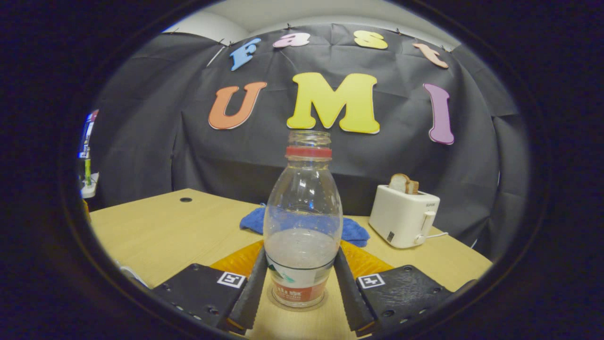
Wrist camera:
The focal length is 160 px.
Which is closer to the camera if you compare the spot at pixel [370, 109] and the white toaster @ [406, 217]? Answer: The white toaster @ [406, 217].
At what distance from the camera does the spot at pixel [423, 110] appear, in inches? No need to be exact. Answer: 16 in.
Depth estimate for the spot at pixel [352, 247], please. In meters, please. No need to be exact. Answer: 0.11 m.
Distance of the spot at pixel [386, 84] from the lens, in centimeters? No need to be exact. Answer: 45 cm.
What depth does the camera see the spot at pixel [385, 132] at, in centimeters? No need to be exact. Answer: 47 cm.
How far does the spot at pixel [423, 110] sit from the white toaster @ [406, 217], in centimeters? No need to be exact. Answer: 48 cm.
